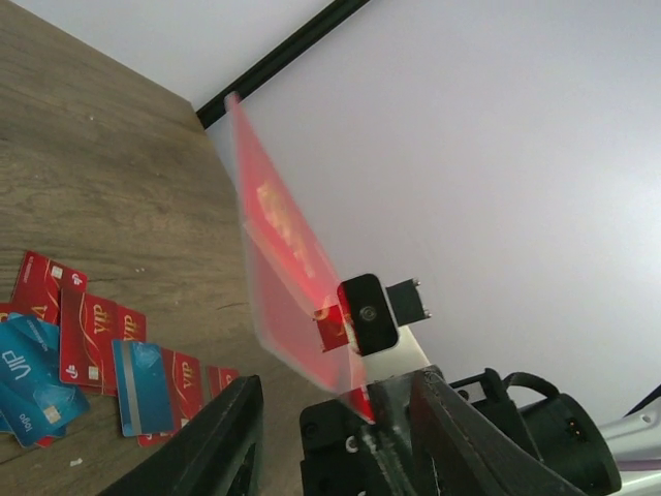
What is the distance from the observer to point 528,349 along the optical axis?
0.673 m

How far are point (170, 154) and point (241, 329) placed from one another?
0.305 meters

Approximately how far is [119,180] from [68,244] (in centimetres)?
14.3

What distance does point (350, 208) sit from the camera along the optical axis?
30.69 inches

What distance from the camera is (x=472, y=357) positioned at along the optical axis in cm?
70.1

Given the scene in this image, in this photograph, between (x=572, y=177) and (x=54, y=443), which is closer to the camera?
(x=54, y=443)

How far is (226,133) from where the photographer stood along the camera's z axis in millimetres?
869

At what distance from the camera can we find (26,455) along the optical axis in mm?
260

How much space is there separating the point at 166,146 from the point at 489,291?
58.8 cm

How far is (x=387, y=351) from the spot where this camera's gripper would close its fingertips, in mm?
121

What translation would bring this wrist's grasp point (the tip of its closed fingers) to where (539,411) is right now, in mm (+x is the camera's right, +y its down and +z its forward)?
(121, 60, 142)

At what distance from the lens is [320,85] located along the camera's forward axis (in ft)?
2.662

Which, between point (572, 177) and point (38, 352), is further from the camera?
point (572, 177)

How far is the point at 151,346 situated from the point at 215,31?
1.900 feet

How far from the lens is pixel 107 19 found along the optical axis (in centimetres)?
59.2

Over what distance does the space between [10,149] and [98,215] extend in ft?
0.309

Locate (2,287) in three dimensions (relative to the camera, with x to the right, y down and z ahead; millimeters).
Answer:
(-252, 27, 303)

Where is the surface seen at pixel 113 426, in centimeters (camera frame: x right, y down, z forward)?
(-17.7, 13.9, 31.9)

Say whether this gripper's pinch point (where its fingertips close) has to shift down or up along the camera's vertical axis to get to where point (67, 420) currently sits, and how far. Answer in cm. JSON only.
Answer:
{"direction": "down", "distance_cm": 8.7}

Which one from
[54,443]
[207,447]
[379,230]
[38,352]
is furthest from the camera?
[379,230]

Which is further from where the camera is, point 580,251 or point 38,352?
point 580,251

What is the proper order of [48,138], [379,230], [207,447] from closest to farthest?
[207,447] < [48,138] < [379,230]

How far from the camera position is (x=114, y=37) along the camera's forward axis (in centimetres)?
62.3

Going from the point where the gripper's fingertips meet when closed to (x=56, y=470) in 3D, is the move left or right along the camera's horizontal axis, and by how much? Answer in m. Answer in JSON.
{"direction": "left", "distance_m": 0.188}

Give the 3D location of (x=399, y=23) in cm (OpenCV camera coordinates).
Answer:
(12.3, -43.6, 76.6)

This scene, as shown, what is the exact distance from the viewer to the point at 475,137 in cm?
71.4

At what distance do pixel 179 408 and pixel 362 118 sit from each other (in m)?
0.604
